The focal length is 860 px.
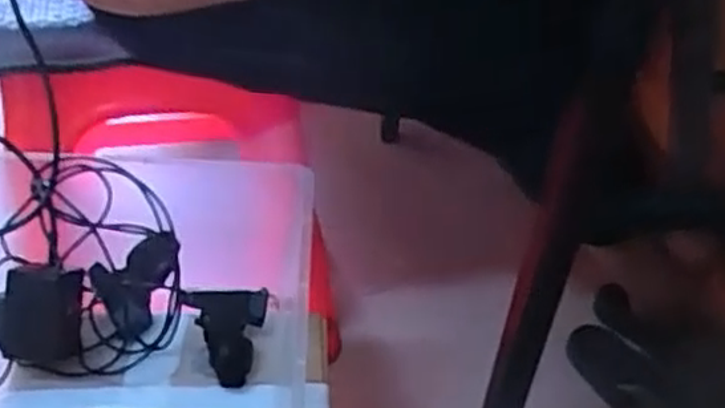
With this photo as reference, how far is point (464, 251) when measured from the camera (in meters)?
1.734

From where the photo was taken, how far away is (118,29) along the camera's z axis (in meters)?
0.817

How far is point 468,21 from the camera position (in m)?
0.669

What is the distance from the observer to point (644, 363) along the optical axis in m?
1.192

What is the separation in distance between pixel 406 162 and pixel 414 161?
20mm

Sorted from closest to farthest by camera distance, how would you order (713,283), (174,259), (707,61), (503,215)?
(707,61) < (174,259) < (713,283) < (503,215)

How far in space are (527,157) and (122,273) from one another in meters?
0.466

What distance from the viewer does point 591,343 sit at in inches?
46.74

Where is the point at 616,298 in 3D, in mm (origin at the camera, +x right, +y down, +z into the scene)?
(378, 140, 1274)

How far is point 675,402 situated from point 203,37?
2.575 feet

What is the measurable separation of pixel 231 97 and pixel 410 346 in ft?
1.872

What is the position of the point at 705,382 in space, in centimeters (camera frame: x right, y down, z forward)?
(48.1, 24.9, 119.1)

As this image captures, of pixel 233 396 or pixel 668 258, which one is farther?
pixel 668 258

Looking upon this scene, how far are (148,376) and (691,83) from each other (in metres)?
0.517

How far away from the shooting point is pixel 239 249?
984 millimetres

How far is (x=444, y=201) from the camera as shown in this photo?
5.504 ft

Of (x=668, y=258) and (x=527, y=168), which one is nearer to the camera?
(x=527, y=168)

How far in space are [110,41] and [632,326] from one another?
0.821m

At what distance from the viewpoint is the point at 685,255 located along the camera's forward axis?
1.364 m

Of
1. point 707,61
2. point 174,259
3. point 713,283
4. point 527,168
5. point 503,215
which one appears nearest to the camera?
point 707,61

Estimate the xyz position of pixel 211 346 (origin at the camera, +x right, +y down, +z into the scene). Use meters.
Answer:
(-0.139, 0.131, 0.788)

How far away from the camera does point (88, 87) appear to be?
890 mm

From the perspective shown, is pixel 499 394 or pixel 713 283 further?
pixel 713 283
